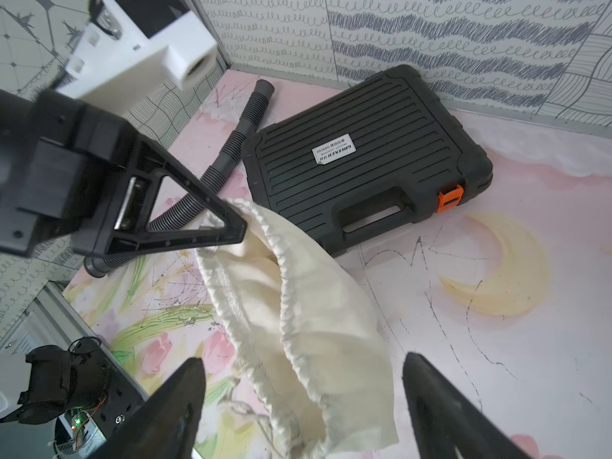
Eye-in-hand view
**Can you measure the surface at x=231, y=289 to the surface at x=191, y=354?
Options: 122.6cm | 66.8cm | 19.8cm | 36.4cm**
36.4cm

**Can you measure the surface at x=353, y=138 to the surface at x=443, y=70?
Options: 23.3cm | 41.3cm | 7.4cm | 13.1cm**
23.3cm

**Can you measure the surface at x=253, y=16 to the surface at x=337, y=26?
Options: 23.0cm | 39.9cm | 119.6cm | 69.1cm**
23.0cm

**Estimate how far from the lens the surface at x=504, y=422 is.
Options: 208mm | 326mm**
326mm

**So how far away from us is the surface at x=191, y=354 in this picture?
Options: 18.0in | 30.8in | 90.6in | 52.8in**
18.0in

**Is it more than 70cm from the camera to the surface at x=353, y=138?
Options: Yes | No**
No

